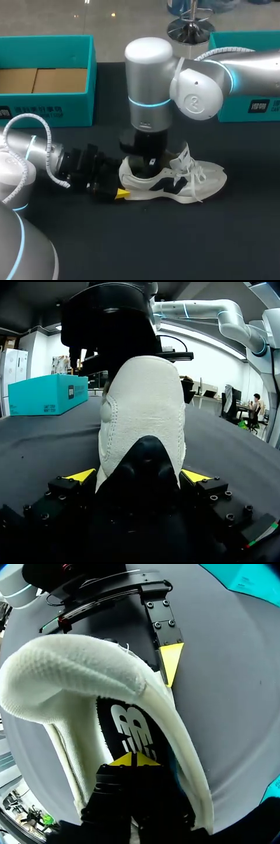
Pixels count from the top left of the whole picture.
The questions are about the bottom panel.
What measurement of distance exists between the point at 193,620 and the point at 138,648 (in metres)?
0.08

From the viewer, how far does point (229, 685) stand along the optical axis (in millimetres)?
116

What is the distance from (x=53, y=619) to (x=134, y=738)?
0.14 metres

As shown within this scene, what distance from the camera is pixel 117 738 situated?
10.6 centimetres

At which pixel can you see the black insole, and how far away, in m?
[131,731], 0.102 m

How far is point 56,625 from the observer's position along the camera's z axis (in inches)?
3.06

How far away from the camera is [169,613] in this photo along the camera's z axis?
0.08m

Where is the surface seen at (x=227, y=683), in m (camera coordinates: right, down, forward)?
(0.103, -0.024, 0.117)

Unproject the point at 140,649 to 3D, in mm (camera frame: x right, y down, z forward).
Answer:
(1, -61, 127)

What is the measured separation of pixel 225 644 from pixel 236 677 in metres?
0.04

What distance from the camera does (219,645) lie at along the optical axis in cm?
11.4

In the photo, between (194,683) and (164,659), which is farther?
(194,683)

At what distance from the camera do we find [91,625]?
13.3cm

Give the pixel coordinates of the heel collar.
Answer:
[67, 669]

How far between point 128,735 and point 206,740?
0.303 ft

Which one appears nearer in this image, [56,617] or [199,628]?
[56,617]

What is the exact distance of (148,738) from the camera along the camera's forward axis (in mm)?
100

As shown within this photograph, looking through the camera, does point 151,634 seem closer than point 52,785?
Yes

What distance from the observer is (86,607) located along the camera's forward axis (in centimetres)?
8.0
